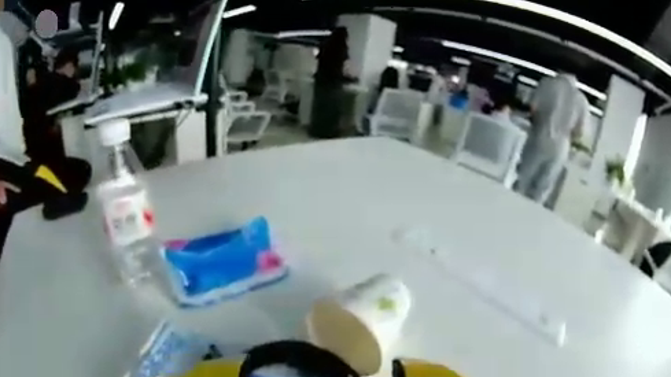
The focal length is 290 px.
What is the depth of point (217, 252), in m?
0.299
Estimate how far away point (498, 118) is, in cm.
158.6
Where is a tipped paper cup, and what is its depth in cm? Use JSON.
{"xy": [361, 322], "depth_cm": 19.9}
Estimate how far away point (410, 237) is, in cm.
42.8
